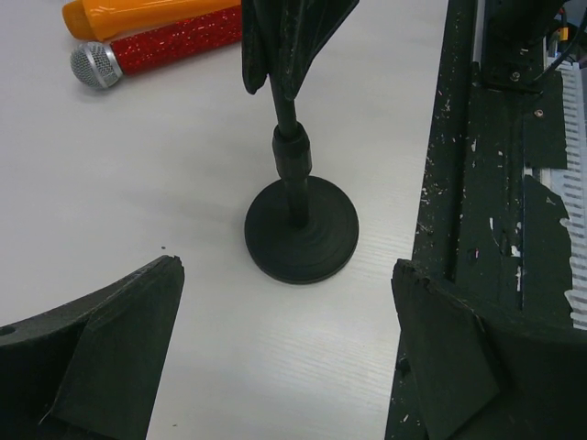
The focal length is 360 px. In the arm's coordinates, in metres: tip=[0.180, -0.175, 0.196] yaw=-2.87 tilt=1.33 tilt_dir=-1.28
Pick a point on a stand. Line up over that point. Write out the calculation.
Stand: pixel (301, 229)
Going straight down, the gripper lands at: (297, 334)
Gap right in the picture ≈ 0.004 m
Gap up in the picture ≈ 0.094 m
Picture right, in the arm's axes = (cos(yaw), sin(yaw)) = (cos(-2.87), sin(-2.87)) = (-0.963, -0.268)
Picture up, in the arm's axes = (-sin(yaw), cos(yaw)) = (0.268, -0.963)
Move = gap right × picture right + gap up × picture up = 0.004 × (-0.963, -0.268) + 0.094 × (0.268, -0.963) = (0.021, -0.092) m
Target = tip + move = (0.180, -0.175) + (0.021, -0.092) = (0.201, -0.267) m
Distance to move = √(0.021² + (-0.092)²) = 0.094 m
Already lined up (within 0.02 m)? 0.094 ≥ 0.02, so no
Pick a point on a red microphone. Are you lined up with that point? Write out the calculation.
Red microphone: pixel (156, 48)
Going straight down, the gripper lands at: (297, 334)
Gap right in the picture ≈ -0.163 m
Gap up in the picture ≈ 0.317 m
Picture right, in the arm's axes = (cos(yaw), sin(yaw)) = (cos(-2.87), sin(-2.87)) = (-0.963, -0.268)
Picture up, in the arm's axes = (-sin(yaw), cos(yaw)) = (0.268, -0.963)
Move = gap right × picture right + gap up × picture up = -0.163 × (-0.963, -0.268) + 0.317 × (0.268, -0.963) = (0.242, -0.262) m
Target = tip + move = (0.180, -0.175) + (0.242, -0.262) = (0.422, -0.437) m
Distance to move = √(0.242² + (-0.262)²) = 0.357 m
Lined up (within 0.02 m)? 0.357 ≥ 0.02, so no
